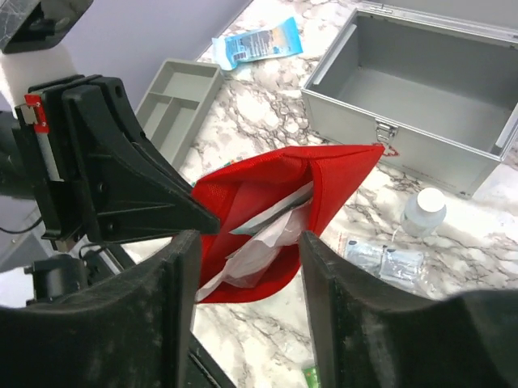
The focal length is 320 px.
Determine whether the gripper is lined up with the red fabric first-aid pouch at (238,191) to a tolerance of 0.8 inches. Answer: No.
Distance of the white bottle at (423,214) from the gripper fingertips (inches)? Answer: Approx. 11 inches.
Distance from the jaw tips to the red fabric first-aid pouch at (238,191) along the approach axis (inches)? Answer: Approx. 2 inches.
